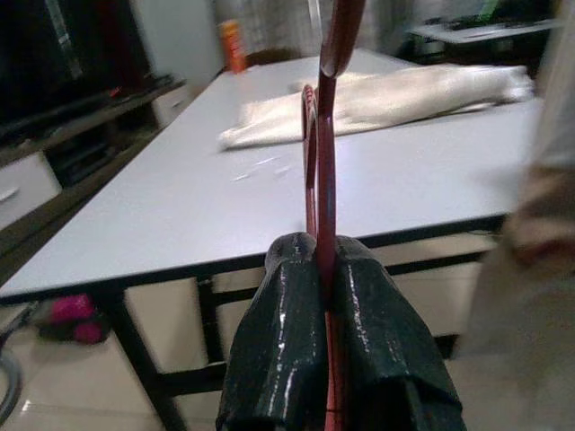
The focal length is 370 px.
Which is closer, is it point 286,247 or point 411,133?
point 286,247

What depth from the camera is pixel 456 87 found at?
0.58m

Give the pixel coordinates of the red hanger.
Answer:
(322, 145)

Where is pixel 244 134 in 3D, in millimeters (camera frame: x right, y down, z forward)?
(-83, -143, 650)

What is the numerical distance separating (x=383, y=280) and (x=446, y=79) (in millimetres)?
618

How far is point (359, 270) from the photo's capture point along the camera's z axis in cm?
7.1

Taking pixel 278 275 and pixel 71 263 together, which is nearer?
pixel 278 275

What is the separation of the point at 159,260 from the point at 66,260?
116 millimetres

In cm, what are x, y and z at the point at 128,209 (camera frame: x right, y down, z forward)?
(-21.8, -0.6, 48.6)

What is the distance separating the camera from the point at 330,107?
0.08 m

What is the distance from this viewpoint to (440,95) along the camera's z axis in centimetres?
58.1

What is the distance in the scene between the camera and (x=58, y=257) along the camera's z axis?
0.40 metres

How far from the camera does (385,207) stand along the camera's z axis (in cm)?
38.9

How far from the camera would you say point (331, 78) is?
71mm

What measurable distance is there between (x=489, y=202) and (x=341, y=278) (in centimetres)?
35.1

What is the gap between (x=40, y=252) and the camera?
1.364 feet

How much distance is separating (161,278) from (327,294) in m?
0.31

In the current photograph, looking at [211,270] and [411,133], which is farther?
[411,133]
